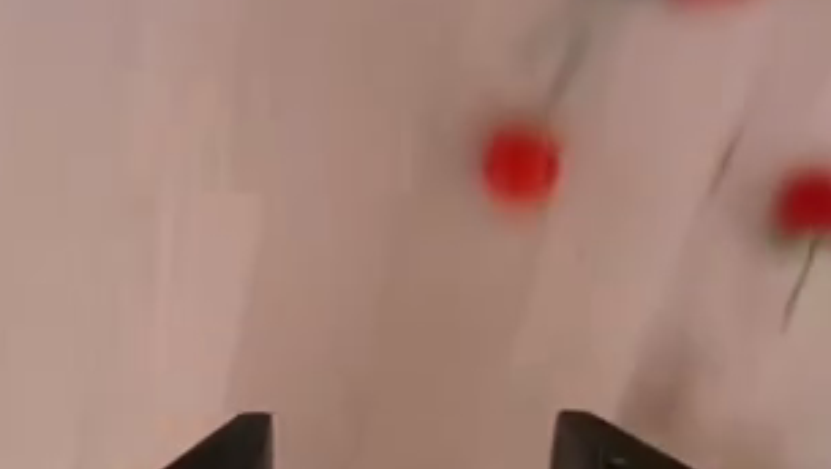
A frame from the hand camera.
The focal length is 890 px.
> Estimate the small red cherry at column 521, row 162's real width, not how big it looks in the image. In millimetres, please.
24 millimetres
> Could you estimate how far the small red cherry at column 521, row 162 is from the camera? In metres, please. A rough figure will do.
0.28 metres
